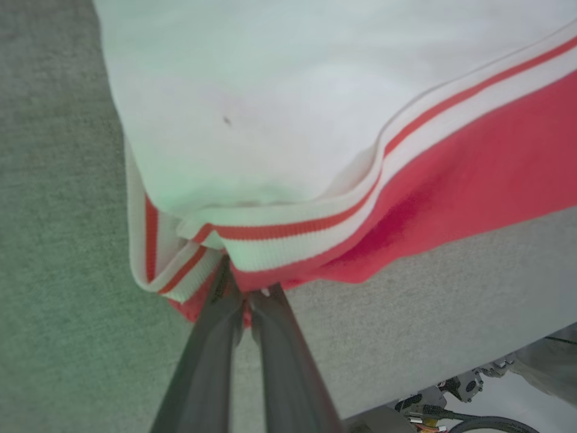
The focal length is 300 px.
Depth estimate for the white sleeve panel at column 256, row 108, please. (Unit: inches) Roughly is fine.
3
Between pixel column 389, row 115 and pixel column 512, row 342, how much farther out is the latter in inches? Roughly is fine.
4
From the camera's point of view, is pixel column 323, row 159 or pixel column 59, row 97 farther away?
pixel column 323, row 159
Estimate depth: pixel column 161, row 285. (Unit: inches) Roughly is fine.
3
Estimate the camera's range to pixel column 209, row 173. (Unit: inches) Roughly is fine.
3
